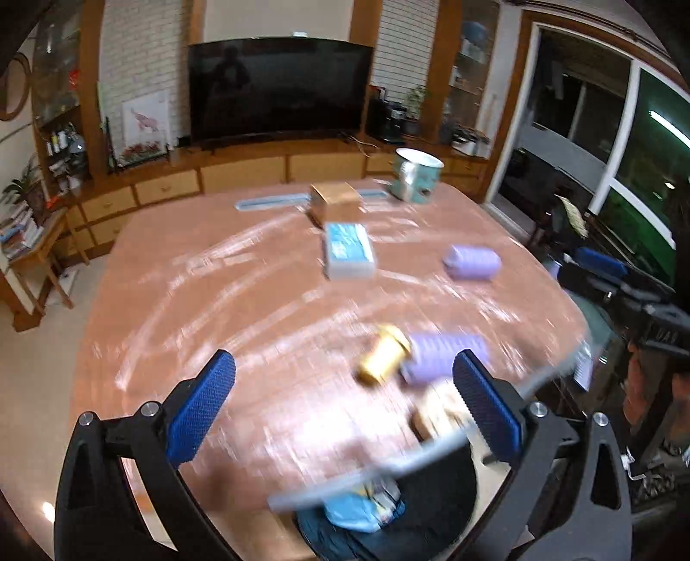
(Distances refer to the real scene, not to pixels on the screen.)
Q1. How far is the spot at pixel (252, 229) away from the spot at pixel (201, 156)? No need to be exact.
A1. around 1523 mm

Q2. I want to know how far the spot at pixel (168, 374) is from the camera. No need to be exact.
A2. around 187 mm

Q3. I need to know which is nearer the camera, the spot at pixel (166, 353) or the spot at pixel (252, 229).
A3. the spot at pixel (166, 353)

Q4. Give me the depth of the spot at pixel (126, 340). No need to be exact.
A4. around 198 mm

Q5. 3000 mm: is the spot at pixel (201, 156) farther than that from the camera? (Y/N)
A5. N

Q6. Depth estimate for the spot at pixel (421, 491), please. No need to be exact.
A6. around 140 mm

Q7. I'm wondering how far the spot at pixel (168, 374) is from the spot at pixel (452, 176). No need to be exact.
A7. around 2559 mm

Q8. Find the distance between the spot at pixel (452, 176) and the camera. No need to be exact.
A8. around 2194 mm

